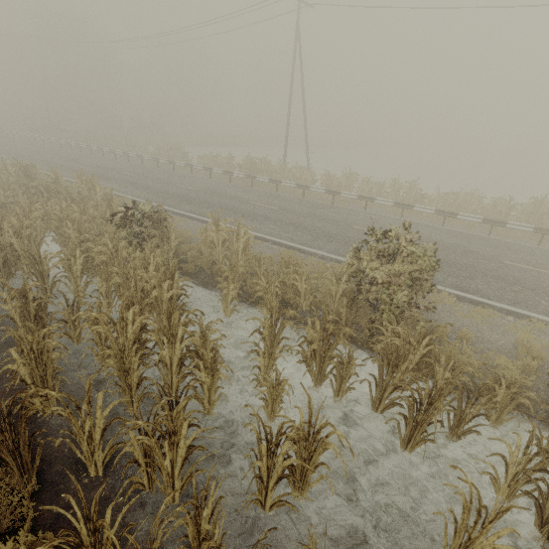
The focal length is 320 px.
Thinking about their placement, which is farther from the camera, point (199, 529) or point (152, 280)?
point (152, 280)

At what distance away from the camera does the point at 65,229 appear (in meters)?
9.71

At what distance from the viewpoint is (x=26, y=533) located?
358 centimetres

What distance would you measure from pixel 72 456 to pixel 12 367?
162 centimetres

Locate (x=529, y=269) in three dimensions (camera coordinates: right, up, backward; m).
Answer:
(8.99, 0.19, -11.42)

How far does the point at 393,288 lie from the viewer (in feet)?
23.3

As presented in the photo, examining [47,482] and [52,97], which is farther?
[52,97]

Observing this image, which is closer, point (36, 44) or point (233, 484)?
point (233, 484)

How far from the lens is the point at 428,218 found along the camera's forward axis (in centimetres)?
1768

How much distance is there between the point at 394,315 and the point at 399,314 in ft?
0.80

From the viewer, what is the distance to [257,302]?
9.07 m

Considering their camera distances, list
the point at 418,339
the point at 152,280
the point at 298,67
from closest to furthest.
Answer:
the point at 418,339
the point at 152,280
the point at 298,67

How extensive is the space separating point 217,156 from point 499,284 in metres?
20.6

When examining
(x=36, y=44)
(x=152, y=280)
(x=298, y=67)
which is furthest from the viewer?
(x=298, y=67)

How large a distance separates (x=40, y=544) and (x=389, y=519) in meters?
4.47

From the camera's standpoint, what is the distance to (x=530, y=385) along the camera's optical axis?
21.9 feet

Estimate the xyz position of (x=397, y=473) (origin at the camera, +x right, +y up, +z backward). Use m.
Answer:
(1.96, -3.16, -5.16)

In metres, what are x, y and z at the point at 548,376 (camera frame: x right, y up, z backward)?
(5.81, -2.16, -6.92)
